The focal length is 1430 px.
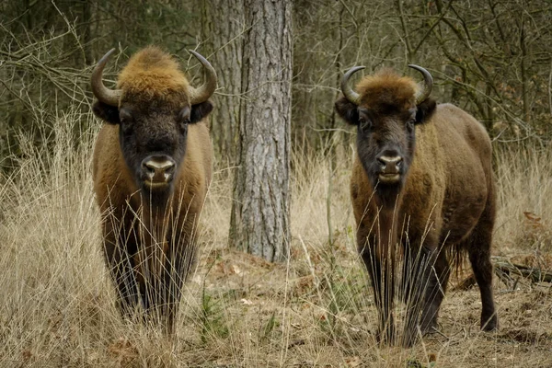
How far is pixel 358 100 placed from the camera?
11859 mm

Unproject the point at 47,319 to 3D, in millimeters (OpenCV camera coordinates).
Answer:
(-1533, 910, 9570)

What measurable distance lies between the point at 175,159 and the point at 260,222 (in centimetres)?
620

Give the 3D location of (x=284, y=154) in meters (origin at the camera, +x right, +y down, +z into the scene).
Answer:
(0.10, -0.35, 16.62)

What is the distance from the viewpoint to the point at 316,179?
2253 centimetres

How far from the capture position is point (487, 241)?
46.8ft

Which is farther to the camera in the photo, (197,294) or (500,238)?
(500,238)

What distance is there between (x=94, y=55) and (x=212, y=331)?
20676 mm

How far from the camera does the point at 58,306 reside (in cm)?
972

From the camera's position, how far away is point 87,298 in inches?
414

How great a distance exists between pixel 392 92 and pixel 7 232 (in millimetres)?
3568

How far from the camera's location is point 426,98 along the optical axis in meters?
11.9

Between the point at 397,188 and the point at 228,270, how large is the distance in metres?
5.01

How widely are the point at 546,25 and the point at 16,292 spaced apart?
15157 mm

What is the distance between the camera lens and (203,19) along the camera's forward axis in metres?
23.3

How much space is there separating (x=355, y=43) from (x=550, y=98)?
11.0 m

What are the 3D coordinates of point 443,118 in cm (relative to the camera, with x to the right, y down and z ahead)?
(165, -65, 1400)

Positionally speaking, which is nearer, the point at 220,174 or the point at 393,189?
the point at 393,189

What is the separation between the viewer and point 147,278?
1066cm

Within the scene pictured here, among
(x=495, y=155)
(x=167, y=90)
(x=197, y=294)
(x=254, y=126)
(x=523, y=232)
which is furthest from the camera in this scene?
(x=495, y=155)

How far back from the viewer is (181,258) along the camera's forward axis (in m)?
11.3

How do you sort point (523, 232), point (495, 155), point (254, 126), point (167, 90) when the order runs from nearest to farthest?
point (167, 90)
point (254, 126)
point (523, 232)
point (495, 155)
